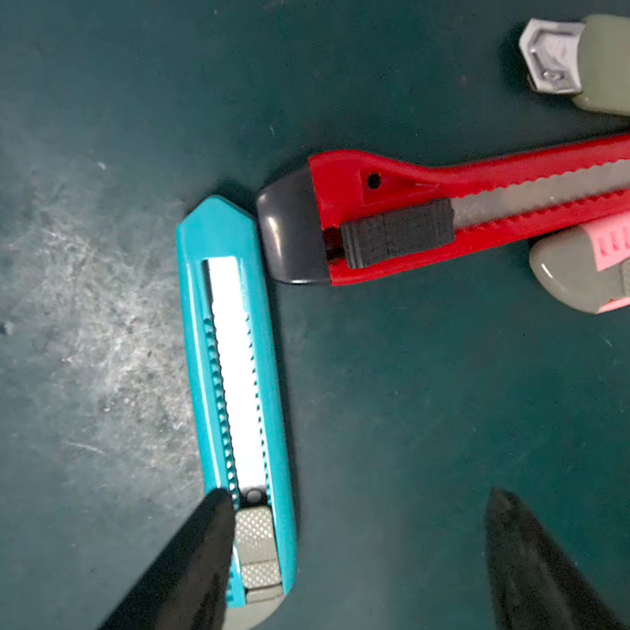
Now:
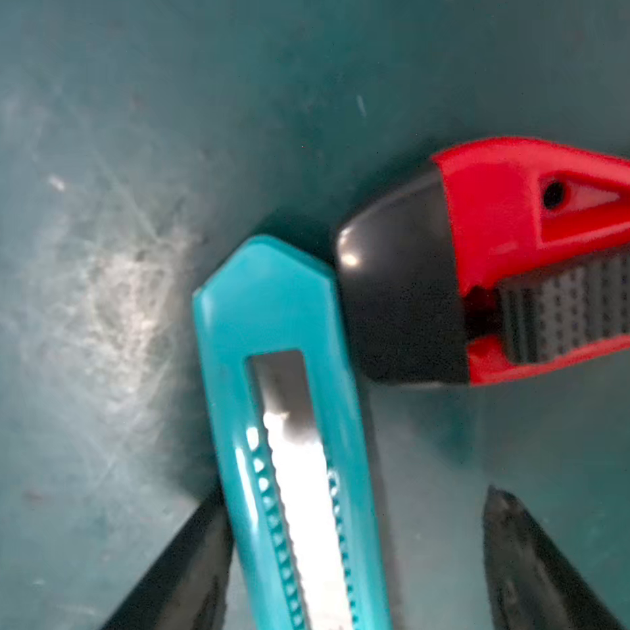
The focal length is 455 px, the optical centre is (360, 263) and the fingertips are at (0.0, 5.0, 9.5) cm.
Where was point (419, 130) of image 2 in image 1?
[303, 144]
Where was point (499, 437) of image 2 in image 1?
[360, 334]
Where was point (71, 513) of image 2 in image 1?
[94, 369]
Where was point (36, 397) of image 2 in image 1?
[76, 294]
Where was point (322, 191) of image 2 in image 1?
[250, 175]
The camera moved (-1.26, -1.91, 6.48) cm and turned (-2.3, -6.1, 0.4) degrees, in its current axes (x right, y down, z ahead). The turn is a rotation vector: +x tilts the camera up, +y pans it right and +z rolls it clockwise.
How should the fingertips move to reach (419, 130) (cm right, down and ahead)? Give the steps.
Match in image 1: (303, 144)
Lens distortion: small
With the camera's turn undone = (303, 144) rotated by (2.3, 6.1, -0.4) degrees = (350, 125)
Shift in x = 350 − 419 = -69 px
Pixels from centre = 350 − 360 = -10 px
Depth = (focal length × move right − pixels from centre × move ahead) ÷ shift = (455 × (-1.26) − (-10) × 6.48) ÷ (-69) = (-573.3 − (-64.8)) ÷ (-69) = -508.5 ÷ (-69) = 7.4 cm
Right of the camera ≈ 0.9 cm
Down from the camera ≈ -2.0 cm
From the fingertips = (right, down, depth) − fingertips = (0.9, -2.0, 7.4) − (0.0, 5.0, 9.5) = (0.9, -7.0, -2.1) cm
Would the fingertips close on that exact spot? no
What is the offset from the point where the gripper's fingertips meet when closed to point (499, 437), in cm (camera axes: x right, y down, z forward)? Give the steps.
Match in image 1: (360, 334)
Lens distortion: small
With the camera's turn undone = (360, 334) rotated by (2.3, 6.1, -0.4) degrees = (409, 316)
Shift in y = 316 − 437 = -121 px
Pixels from centre = 316 − 263 = 53 px
Depth = (focal length × move down − pixels from centre × move ahead) ÷ shift = (455 × (-1.91) − 53 × 6.48) ÷ (-121) = (-869.05 − 343.44) ÷ (-121) = -1212.49 ÷ (-121) = 10.0 cm
Right of the camera ≈ 3.0 cm
Down from the camera ≈ 3.6 cm
From the fingertips = (right, down, depth) − fingertips = (3.0, 3.6, 10.0) − (0.0, 5.0, 9.5) = (3.0, -1.4, 0.5) cm
Would the fingertips close on that exact spot? maybe
